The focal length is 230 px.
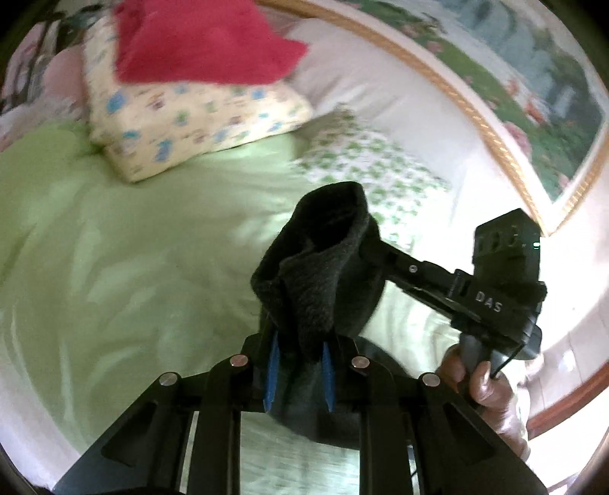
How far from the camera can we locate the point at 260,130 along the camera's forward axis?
45.5 centimetres

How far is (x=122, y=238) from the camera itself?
0.685 feet

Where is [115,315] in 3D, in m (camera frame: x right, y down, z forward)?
(-0.175, 0.057, 0.164)

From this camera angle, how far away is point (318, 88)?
0.509 m

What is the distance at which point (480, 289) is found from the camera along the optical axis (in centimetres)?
12.5

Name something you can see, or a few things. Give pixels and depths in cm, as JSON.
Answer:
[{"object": "green sheet", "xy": [133, 266], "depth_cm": 20.1}]

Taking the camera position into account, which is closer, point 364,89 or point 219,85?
point 219,85

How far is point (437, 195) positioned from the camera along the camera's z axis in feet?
1.748

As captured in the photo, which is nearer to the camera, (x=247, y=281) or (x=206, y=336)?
(x=206, y=336)

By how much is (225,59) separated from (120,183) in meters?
0.261

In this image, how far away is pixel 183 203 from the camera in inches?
11.43

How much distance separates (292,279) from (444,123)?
2.203ft

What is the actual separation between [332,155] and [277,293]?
493 mm

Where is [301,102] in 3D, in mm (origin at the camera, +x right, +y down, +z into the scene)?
(-1, -387, 508)

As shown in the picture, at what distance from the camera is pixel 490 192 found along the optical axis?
47.2cm

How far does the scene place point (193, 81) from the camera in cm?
27.1

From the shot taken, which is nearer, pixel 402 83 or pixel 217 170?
pixel 217 170

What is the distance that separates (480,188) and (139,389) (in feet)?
2.538
